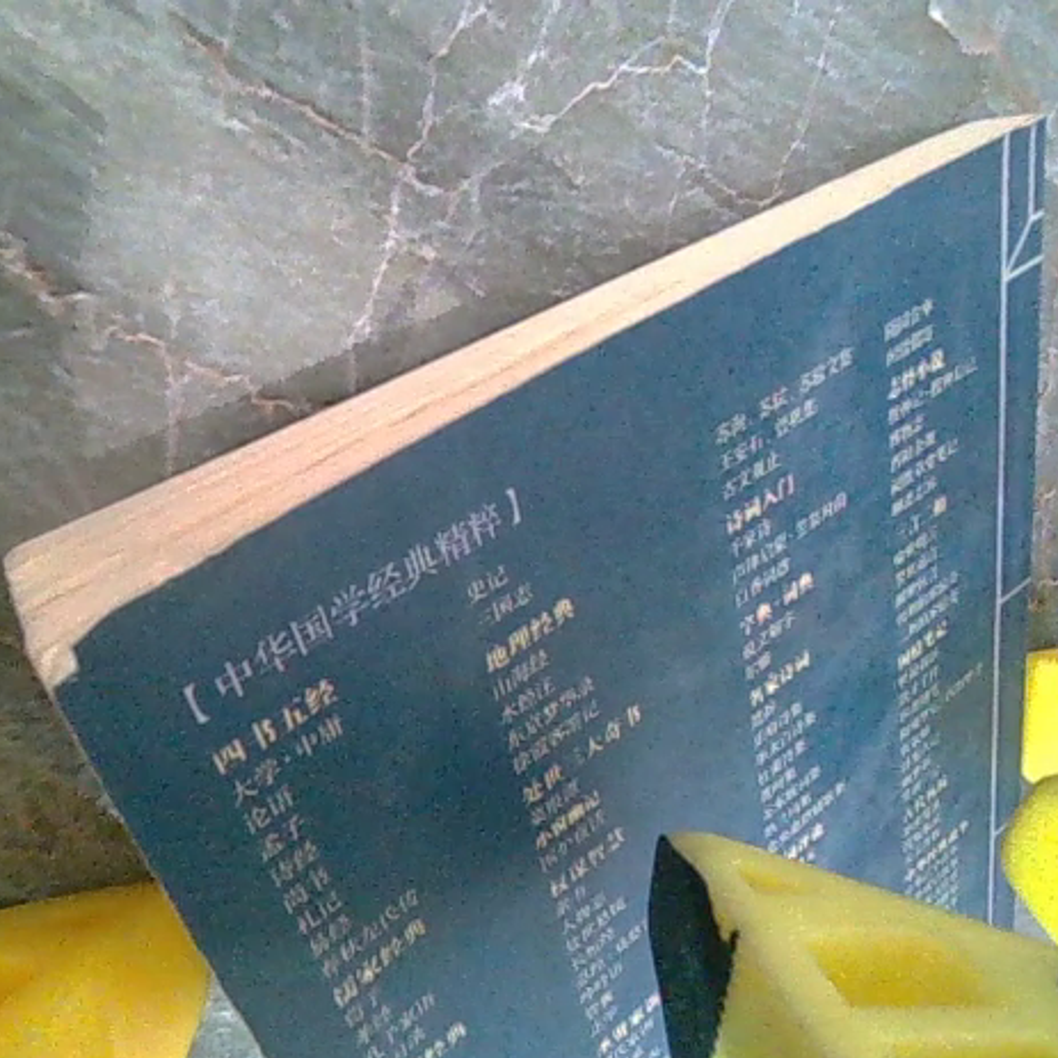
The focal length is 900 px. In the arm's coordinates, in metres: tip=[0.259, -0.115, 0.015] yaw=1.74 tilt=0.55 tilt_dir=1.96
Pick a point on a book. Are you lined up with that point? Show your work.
Book: at (599, 688)
Going straight down, the gripper lands at: (416, 883)
Offset right in the picture ~ 0.019 m
Offset up in the picture ~ 0.020 m
Picture right, in the arm's axes = (cos(yaw), sin(yaw)) = (cos(1.74), sin(1.74)) = (-0.168, 0.986)
Picture up, in the arm's axes = (-sin(yaw), cos(yaw)) = (-0.986, -0.168)
Move = offset right * picture right + offset up * picture up = 0.019 * (-0.168, 0.986) + 0.020 * (-0.986, -0.168) = (-0.023, 0.015) m
New position = tip + move = (0.259, -0.115) + (-0.023, 0.015) = (0.236, -0.100) m
Distance to move = sqrt((-0.023)**2 + 0.015**2) = 0.027 m
Lined up (within 0.02 m)? 0.027 >= 0.02, so no
